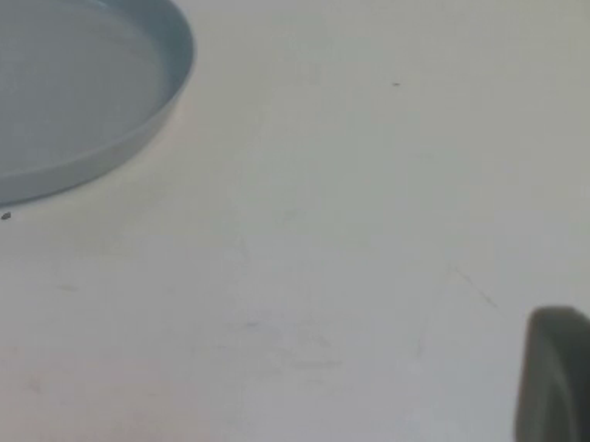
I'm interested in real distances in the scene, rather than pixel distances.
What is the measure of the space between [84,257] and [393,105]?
169mm

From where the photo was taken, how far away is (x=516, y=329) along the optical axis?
0.330 m

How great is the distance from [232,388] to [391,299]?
7.1 centimetres

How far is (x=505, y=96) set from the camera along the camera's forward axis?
44.7 centimetres

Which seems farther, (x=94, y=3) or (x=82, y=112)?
(x=94, y=3)

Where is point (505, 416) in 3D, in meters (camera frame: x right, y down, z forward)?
(0.066, 0.061, 0.300)

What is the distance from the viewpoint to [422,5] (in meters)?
0.512

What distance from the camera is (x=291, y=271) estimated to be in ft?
1.114

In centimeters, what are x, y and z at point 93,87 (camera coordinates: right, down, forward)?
(-8.9, -5.9, 40.9)

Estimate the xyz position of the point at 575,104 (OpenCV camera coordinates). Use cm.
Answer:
(13.1, -5.5, 44.9)

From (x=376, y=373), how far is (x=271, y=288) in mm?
50

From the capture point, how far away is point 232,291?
0.329 meters

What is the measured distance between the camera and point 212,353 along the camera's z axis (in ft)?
1.002

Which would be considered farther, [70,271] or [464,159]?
[464,159]

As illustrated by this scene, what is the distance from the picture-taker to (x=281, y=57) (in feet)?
1.497

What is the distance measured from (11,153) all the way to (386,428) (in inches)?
7.30

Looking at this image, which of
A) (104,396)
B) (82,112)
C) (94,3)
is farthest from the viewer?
(94,3)

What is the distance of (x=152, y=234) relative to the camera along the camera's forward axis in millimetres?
347

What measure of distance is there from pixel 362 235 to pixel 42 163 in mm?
129

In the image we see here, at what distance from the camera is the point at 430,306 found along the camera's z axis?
0.333 metres

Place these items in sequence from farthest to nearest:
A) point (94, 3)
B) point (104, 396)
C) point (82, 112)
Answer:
1. point (94, 3)
2. point (82, 112)
3. point (104, 396)

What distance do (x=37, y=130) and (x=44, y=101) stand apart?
2.1cm

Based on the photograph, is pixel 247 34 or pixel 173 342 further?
pixel 247 34
